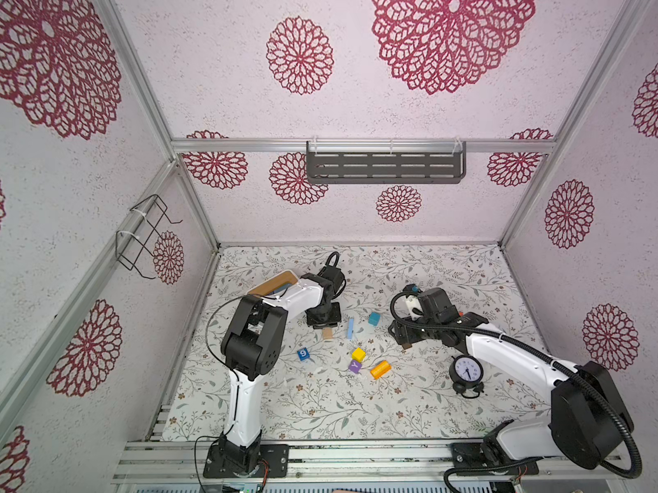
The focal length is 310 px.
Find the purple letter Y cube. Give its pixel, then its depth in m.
(354, 366), 0.903 m
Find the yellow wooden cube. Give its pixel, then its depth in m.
(359, 355), 0.916 m
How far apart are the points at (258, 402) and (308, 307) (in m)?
0.221
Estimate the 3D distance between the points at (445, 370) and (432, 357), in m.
0.052
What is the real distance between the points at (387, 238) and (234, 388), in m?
0.868
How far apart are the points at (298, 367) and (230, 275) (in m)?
0.464
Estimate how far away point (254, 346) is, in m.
0.546
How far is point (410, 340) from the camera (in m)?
0.774
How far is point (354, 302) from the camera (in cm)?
106.5
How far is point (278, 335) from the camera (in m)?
0.556
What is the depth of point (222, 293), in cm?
108.8
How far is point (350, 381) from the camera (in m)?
0.886
